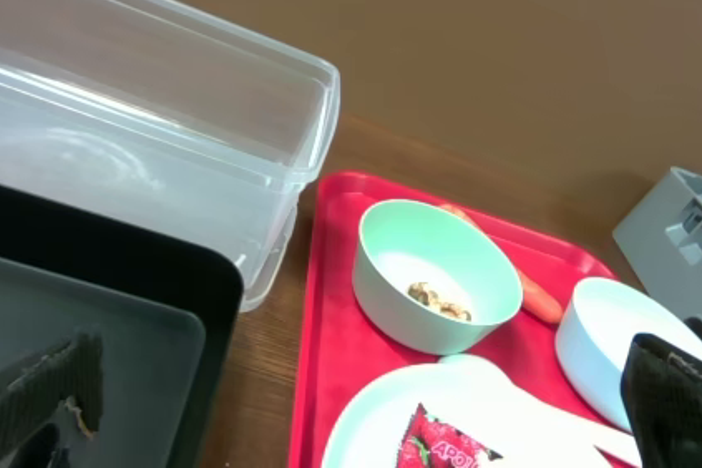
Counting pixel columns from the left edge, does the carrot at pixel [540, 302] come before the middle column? no
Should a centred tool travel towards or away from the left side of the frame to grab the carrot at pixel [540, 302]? away from
